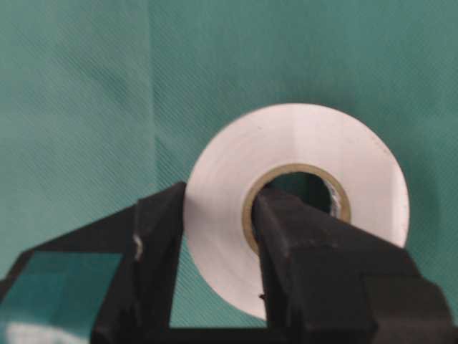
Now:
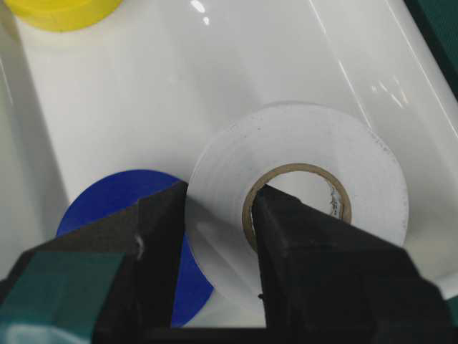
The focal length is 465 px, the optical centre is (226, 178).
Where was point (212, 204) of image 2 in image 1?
moved
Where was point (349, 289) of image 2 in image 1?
on the gripper
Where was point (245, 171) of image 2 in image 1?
moved
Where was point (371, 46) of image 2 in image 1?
out of view
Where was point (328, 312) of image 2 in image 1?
on the gripper
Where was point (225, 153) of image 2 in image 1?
moved
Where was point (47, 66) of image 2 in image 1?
out of view
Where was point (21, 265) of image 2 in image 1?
on the gripper
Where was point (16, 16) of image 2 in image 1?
out of view
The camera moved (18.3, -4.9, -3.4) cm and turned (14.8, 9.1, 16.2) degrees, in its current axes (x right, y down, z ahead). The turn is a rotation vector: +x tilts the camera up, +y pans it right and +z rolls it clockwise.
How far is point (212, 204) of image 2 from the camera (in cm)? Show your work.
Same point in image 1: it moved, so can't triangulate
Depth by eye: about 15.1 cm
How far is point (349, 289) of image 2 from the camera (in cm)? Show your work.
Same point in image 1: it moves with the camera, so can't triangulate
Depth by eye: about 7.9 cm
